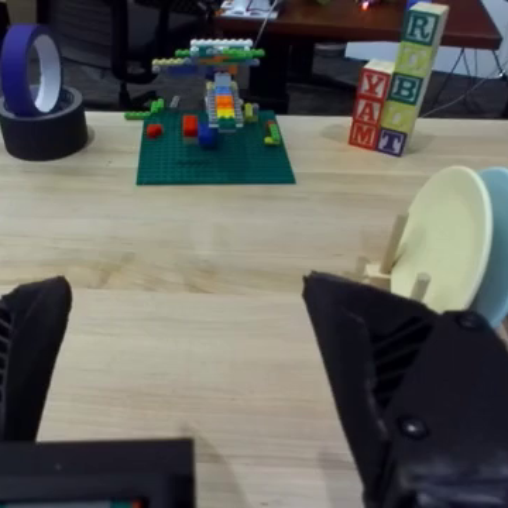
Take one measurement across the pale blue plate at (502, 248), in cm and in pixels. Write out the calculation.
Actual span ≈ 9.4 cm
Endpoints: (499, 325), (507, 170)
Span in pixels = √((507 - 499)² + (325 - 170)²) = 155 px
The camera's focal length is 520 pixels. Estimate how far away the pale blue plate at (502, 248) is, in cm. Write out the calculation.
Depth = focal length × actual span / span in pixels = 520 × 9.4 / 155 = 31.5 cm
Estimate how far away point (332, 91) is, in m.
2.612
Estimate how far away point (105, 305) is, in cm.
39.4
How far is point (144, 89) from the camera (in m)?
2.299
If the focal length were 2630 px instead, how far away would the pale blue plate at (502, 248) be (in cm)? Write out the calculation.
Depth = focal length × actual span / span in pixels = 2630 × 9.4 / 155 = 159.5 cm
